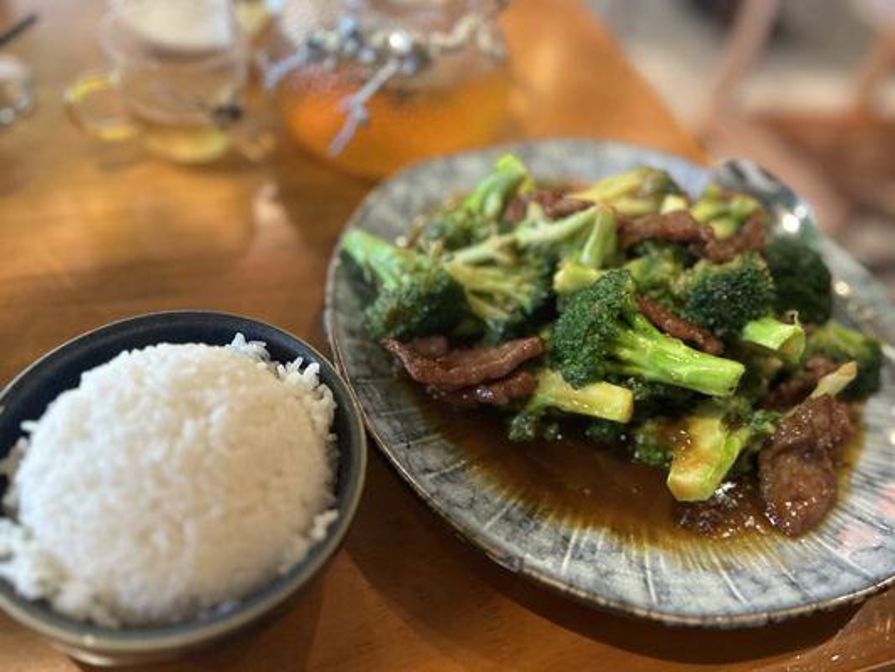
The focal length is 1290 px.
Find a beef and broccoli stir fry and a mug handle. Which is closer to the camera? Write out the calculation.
Beef and broccoli stir fry: at (630, 331), depth ≈ 47.1 cm
Mug handle: at (96, 123), depth ≈ 58.0 cm
Depths: 47.1 < 58.0
Closer to the camera: beef and broccoli stir fry
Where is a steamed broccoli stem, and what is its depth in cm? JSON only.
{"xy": [529, 239], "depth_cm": 51.2}
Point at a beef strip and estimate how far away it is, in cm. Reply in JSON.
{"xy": [465, 363], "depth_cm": 47.5}
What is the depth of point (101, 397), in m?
0.393
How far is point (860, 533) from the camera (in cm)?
45.1
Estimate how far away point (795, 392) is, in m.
0.492
